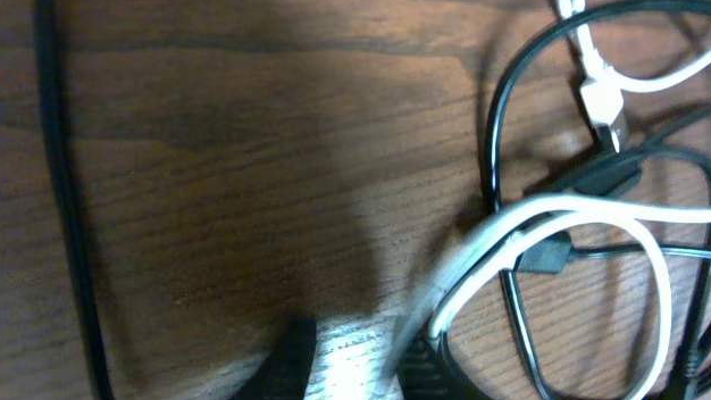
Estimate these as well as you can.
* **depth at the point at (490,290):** 11.9 cm.
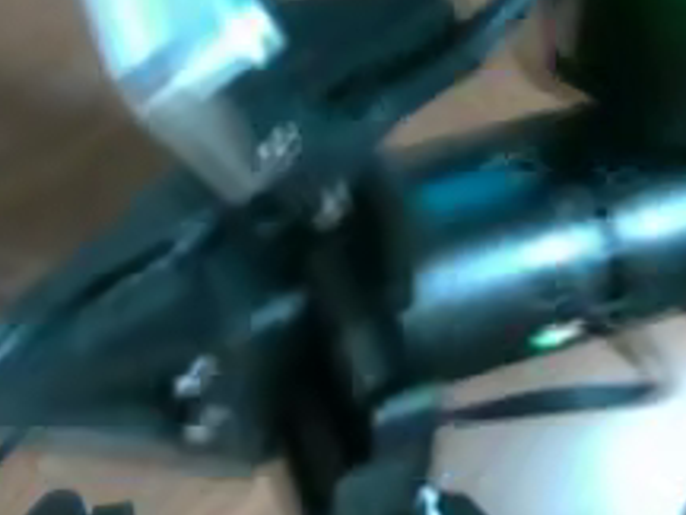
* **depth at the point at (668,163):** 23.2 cm.
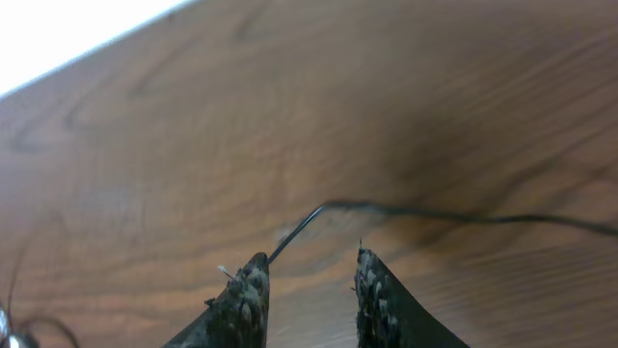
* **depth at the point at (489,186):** 19.6 cm.
